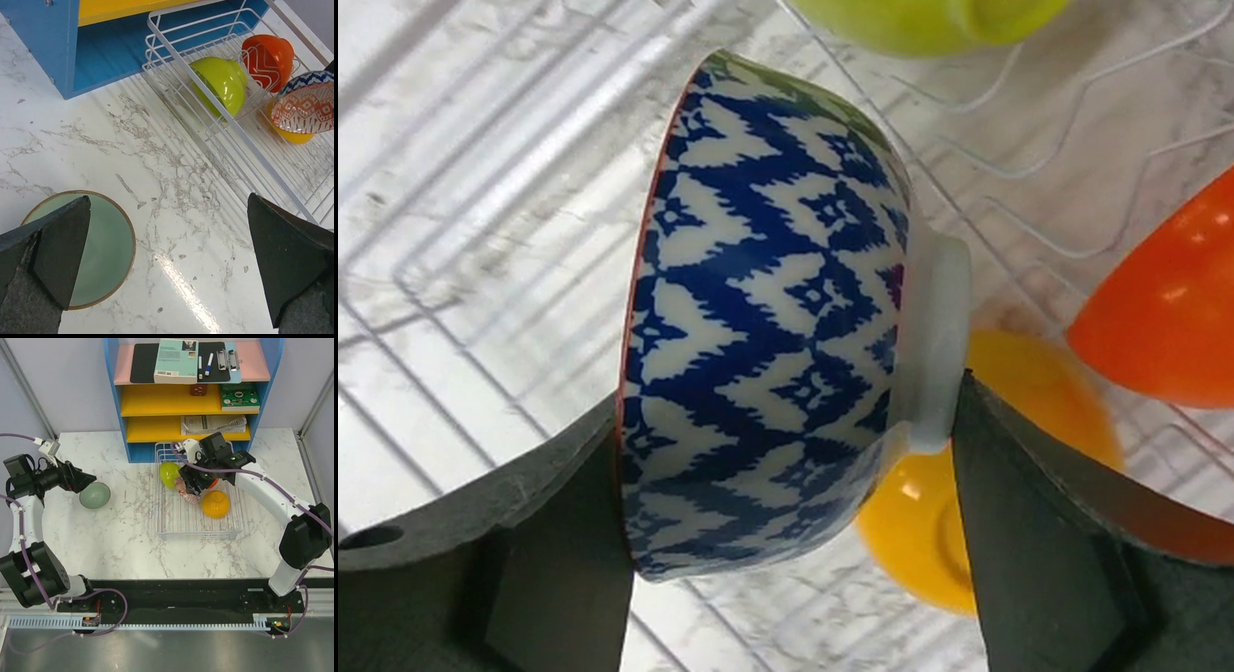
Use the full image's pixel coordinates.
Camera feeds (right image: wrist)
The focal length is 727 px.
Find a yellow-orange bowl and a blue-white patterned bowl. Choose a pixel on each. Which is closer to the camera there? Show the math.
Yellow-orange bowl: at (924, 524), depth ≈ 24.9 cm
Blue-white patterned bowl: at (770, 334), depth ≈ 11.3 cm
Compare the depths: 11.3 < 24.9
Answer: blue-white patterned bowl
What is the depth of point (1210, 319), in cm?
18.8
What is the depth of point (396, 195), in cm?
31.3
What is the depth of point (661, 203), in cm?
11.2
